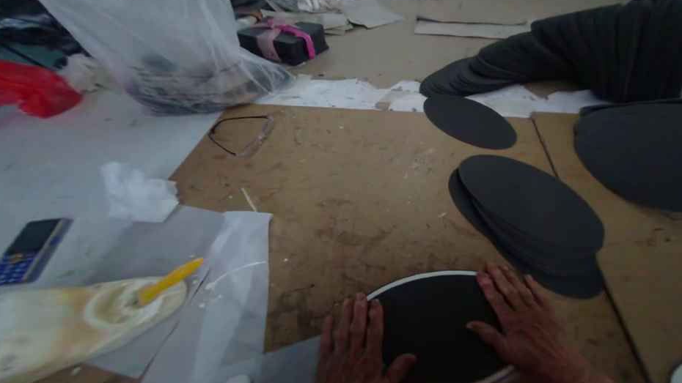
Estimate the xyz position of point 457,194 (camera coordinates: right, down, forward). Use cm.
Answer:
(20.1, 0.8, 36.6)

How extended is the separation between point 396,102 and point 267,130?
30.0 cm

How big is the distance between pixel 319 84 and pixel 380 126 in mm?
256

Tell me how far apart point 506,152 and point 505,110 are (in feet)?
0.526

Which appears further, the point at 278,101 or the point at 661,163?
the point at 278,101

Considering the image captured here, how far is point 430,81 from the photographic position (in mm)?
515

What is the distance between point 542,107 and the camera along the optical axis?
1.385ft

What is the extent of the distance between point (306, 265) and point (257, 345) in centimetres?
12.8

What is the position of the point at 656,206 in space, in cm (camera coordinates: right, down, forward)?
(52.3, 3.7, 27.8)

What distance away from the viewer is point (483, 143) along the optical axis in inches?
16.05

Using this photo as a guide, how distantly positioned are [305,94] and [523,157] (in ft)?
1.770

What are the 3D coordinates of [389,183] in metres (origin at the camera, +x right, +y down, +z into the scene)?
(0.090, -0.018, 0.412)

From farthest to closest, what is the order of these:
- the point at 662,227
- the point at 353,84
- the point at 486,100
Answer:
1. the point at 353,84
2. the point at 486,100
3. the point at 662,227

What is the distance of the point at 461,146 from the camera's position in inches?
16.33

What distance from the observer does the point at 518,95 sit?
455 millimetres

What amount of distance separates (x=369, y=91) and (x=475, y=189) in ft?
1.400

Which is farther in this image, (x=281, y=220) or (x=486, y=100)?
(x=486, y=100)

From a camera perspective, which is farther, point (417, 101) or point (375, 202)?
point (417, 101)

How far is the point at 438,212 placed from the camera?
36.6 cm

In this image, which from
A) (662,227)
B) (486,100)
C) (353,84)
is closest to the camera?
(662,227)

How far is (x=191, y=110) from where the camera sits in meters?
0.595

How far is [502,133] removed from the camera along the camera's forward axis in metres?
0.410

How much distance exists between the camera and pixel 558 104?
415 millimetres
